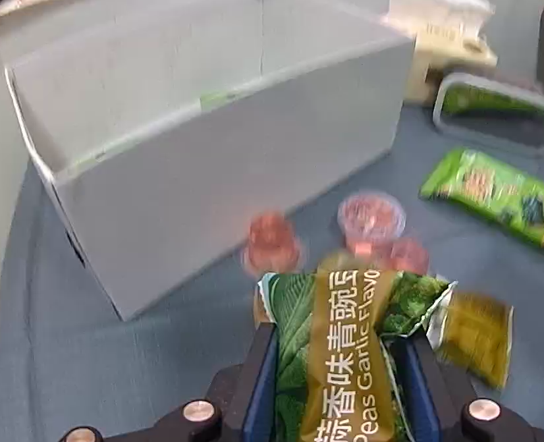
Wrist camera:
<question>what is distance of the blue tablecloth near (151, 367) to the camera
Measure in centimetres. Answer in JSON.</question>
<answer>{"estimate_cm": 23.2}</answer>
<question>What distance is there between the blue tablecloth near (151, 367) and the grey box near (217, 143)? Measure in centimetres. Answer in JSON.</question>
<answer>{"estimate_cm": 14.0}</answer>
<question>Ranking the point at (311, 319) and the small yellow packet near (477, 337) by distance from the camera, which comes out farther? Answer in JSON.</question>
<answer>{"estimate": "small yellow packet near (477, 337)"}</answer>
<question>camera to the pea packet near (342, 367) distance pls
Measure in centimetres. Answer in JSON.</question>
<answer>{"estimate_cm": 9.6}</answer>
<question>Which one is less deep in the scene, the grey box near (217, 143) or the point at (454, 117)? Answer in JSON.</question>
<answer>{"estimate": "grey box near (217, 143)"}</answer>
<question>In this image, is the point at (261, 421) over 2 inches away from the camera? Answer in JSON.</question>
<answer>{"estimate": true}</answer>
